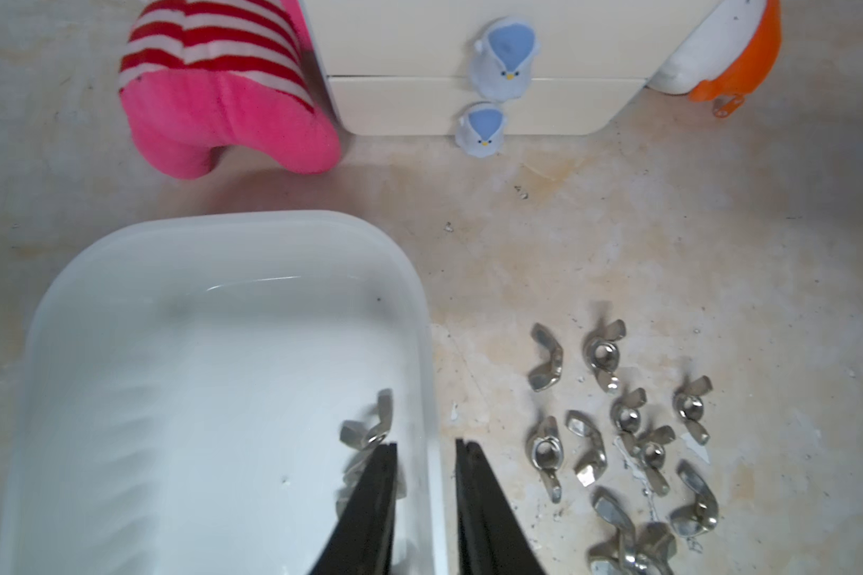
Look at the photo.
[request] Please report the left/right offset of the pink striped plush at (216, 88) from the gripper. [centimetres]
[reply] 10.0cm to the left
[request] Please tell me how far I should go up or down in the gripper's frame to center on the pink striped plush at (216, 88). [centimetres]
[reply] 8.0cm up
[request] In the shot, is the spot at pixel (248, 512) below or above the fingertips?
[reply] below
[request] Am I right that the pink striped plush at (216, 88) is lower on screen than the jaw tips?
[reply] no
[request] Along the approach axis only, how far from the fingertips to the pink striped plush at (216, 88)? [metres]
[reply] 0.115m
